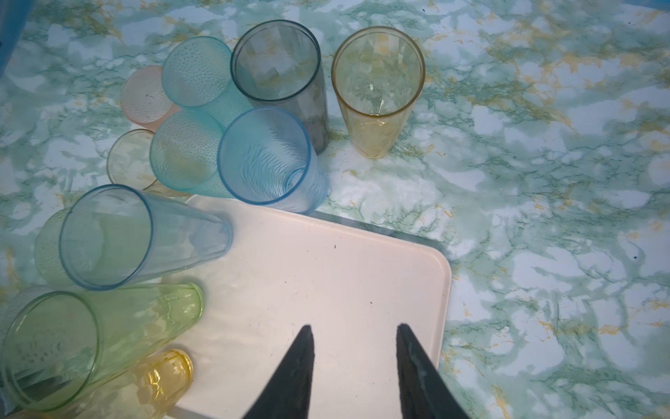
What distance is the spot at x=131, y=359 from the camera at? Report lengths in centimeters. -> 21.4 cm from the camera.
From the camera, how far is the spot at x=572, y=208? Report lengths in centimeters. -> Roughly 31.6 cm from the viewpoint.
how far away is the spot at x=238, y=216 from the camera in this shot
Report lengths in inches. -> It's about 13.3 in away.
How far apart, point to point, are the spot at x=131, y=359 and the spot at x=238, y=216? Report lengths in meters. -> Around 0.173 m.
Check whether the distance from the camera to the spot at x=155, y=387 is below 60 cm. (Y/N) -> Y
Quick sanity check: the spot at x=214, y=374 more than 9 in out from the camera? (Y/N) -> Y
